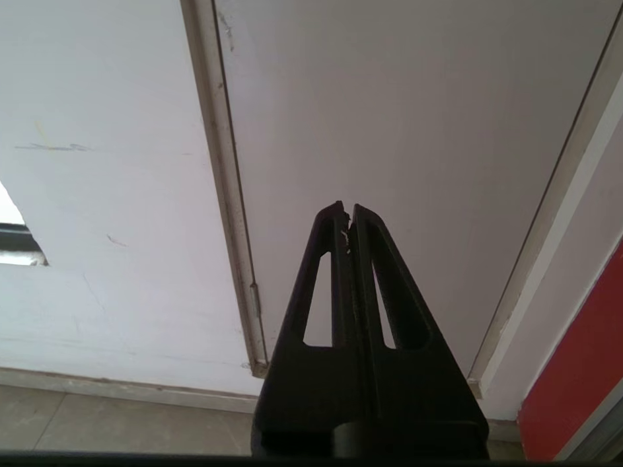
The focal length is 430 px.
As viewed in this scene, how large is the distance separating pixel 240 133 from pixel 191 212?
177 millimetres

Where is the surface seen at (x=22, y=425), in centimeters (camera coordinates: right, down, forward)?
(-81.5, 54.1, 119.4)

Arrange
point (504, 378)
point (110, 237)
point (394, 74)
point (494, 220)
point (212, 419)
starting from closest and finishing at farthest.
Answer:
point (394, 74) < point (494, 220) < point (110, 237) < point (504, 378) < point (212, 419)

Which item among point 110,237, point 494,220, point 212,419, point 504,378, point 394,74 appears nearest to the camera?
point 394,74

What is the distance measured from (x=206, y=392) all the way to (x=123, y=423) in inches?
9.95

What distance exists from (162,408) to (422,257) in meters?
0.882

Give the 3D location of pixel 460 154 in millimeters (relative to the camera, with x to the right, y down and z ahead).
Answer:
(227, -122, 658)

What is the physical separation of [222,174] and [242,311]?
347mm

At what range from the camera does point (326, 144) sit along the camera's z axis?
675 mm

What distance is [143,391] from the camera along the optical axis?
1.199 m

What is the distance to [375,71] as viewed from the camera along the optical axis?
592 millimetres

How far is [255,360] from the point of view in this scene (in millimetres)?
1090

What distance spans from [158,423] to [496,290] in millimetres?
959

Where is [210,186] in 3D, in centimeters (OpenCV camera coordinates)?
(-16.9, -7.9, 72.0)

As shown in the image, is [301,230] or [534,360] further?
[534,360]

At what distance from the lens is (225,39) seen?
589mm

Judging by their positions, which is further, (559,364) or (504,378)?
(504,378)

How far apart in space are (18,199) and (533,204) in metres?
0.914

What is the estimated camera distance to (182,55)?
0.581 metres

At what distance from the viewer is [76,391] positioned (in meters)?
1.246

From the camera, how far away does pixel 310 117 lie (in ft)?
2.126

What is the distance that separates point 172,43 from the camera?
572mm

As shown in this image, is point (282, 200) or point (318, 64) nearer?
point (318, 64)
